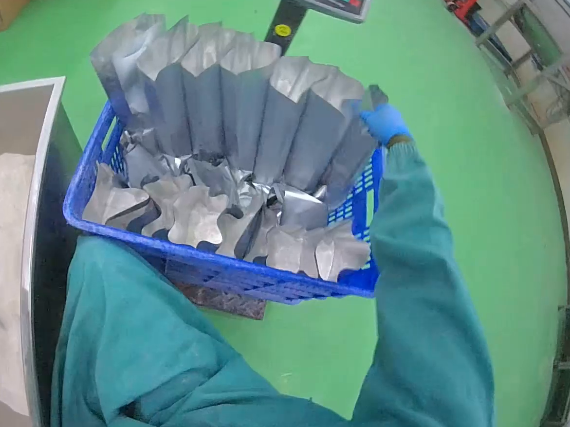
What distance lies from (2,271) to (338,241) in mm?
984

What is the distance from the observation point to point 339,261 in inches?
30.57

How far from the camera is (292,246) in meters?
0.717

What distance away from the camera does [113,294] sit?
0.355m

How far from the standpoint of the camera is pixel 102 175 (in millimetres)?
488

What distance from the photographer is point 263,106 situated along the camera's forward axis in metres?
0.519

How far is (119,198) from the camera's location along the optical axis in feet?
1.972

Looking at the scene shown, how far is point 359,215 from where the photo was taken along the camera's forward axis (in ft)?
2.316

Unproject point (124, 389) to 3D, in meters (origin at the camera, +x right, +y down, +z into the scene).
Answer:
(-0.226, 0.265, 0.341)

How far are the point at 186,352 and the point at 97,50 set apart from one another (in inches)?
20.19

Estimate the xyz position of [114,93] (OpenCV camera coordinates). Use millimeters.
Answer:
(-280, -217, 426)

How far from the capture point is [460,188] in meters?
1.485

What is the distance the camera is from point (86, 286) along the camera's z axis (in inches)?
13.82

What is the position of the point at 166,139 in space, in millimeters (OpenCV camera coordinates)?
(-232, -155, 558)
